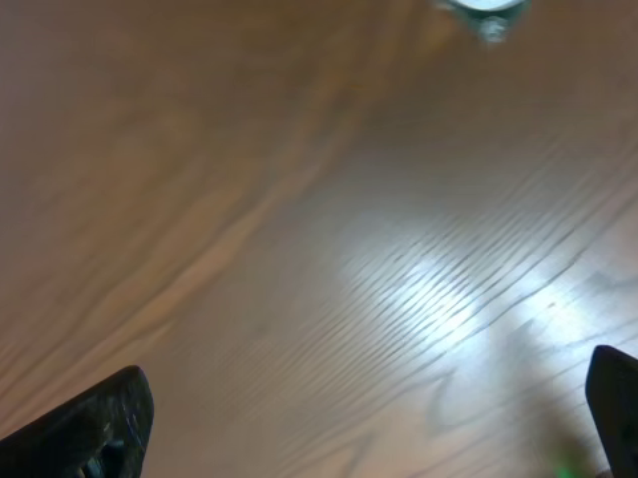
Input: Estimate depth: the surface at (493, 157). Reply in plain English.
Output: The surface at (493, 157) is at a depth of 25.7 cm.
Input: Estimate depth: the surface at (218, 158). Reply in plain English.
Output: The surface at (218, 158) is at a depth of 28.6 cm.
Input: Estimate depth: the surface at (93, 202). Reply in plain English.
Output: The surface at (93, 202) is at a depth of 31.3 cm.
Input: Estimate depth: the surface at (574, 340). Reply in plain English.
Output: The surface at (574, 340) is at a depth of 29.6 cm.
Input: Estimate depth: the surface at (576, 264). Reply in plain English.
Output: The surface at (576, 264) is at a depth of 27.4 cm.
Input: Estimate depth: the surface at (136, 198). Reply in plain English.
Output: The surface at (136, 198) is at a depth of 30.7 cm.
